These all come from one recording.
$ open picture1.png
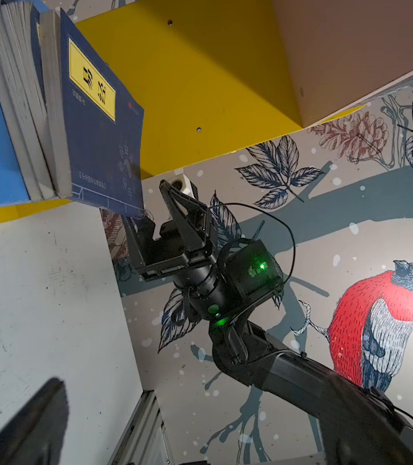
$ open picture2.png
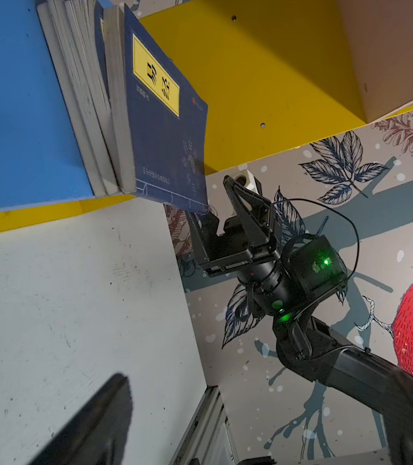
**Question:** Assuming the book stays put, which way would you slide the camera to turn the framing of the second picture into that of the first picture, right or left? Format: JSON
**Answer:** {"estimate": "right"}

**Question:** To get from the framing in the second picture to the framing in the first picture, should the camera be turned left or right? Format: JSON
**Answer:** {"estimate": "right"}

